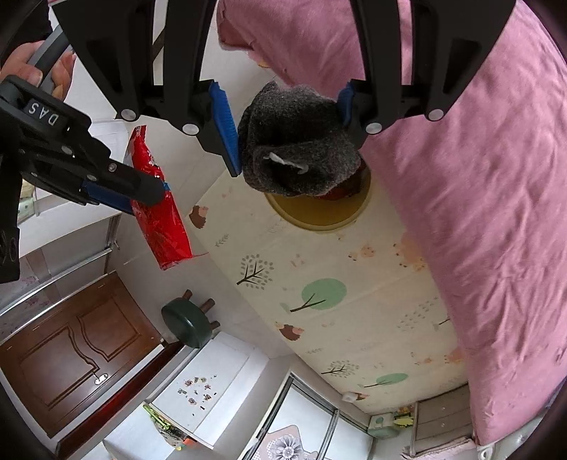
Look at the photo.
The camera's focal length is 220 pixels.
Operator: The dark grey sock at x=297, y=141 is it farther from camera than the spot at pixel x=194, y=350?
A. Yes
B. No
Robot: B. No
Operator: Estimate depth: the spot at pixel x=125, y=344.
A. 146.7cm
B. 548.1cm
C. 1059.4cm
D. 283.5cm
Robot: A. 146.7cm
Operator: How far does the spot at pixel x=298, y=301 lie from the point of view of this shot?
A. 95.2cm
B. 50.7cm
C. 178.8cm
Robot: A. 95.2cm
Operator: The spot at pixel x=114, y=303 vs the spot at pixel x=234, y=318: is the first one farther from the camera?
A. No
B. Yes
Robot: B. Yes
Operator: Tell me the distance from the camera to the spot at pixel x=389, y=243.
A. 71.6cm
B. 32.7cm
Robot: A. 71.6cm
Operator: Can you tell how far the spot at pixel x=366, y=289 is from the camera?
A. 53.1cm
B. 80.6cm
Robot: B. 80.6cm
